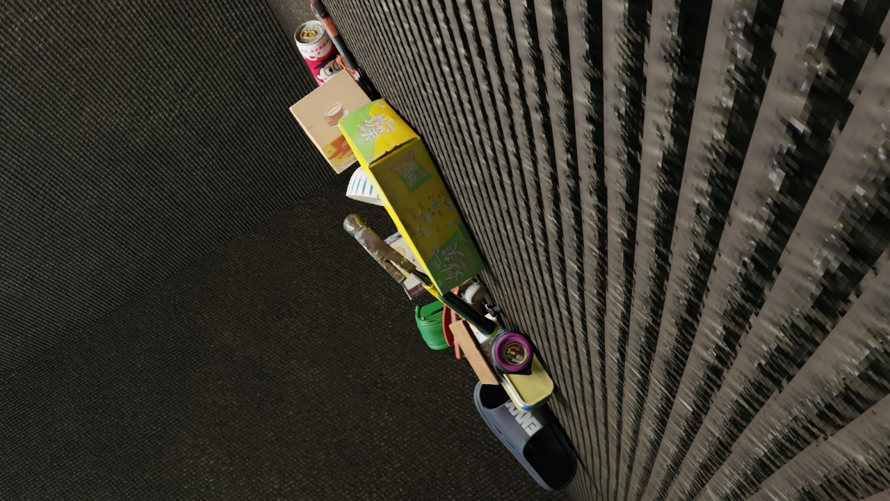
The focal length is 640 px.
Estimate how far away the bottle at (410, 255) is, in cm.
101.4
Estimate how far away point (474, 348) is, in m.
0.893
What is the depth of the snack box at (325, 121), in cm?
86.8
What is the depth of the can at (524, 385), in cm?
88.1
